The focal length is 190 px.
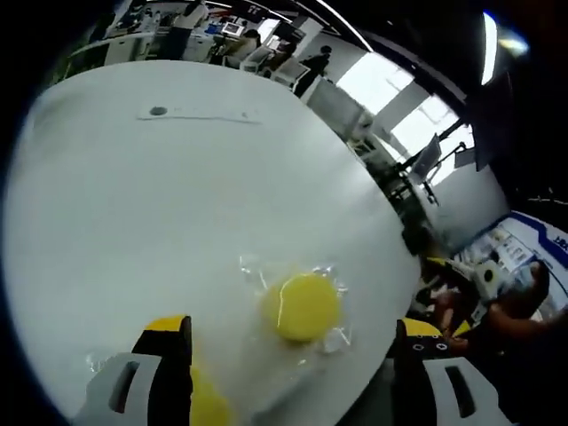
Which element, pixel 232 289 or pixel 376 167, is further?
pixel 376 167

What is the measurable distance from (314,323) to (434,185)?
13.594ft

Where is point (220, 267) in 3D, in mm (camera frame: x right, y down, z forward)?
(-80, 40, 190)

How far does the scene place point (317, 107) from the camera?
1083 millimetres

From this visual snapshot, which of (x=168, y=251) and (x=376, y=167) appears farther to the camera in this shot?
(x=376, y=167)

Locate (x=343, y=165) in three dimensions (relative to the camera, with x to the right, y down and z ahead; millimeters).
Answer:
(156, -206, 552)

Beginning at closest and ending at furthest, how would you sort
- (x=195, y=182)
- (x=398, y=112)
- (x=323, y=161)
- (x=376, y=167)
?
(x=195, y=182) → (x=323, y=161) → (x=376, y=167) → (x=398, y=112)

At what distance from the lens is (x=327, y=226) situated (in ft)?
1.11

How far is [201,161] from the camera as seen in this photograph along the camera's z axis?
9.58 inches

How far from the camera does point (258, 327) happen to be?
18.0cm

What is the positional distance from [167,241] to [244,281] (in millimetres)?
97

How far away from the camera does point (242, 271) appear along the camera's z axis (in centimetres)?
20.4

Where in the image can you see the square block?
(206, 406)

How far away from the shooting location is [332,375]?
0.19 m

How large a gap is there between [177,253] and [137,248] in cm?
4.8

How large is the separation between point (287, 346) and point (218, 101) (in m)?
0.52

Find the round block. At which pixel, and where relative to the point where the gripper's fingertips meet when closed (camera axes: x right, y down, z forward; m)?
(302, 306), offset (0.011, 0.026, 0.055)

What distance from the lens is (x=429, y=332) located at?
79 millimetres

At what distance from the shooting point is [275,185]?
0.31 m
